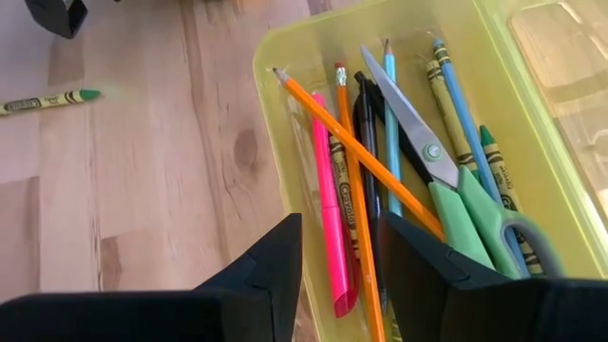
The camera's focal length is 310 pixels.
1. If you rotated the image a half turn, which side of the green-yellow crayon @ (70,98) would the green-handled scissors @ (473,218) be on, left or right? Return JSON.
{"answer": "left"}
2. Which way would you flick the green-handled scissors @ (473,218), right or left from the camera's view, to widen its gap to the green-yellow crayon @ (70,98)? Return JSON.
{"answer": "right"}
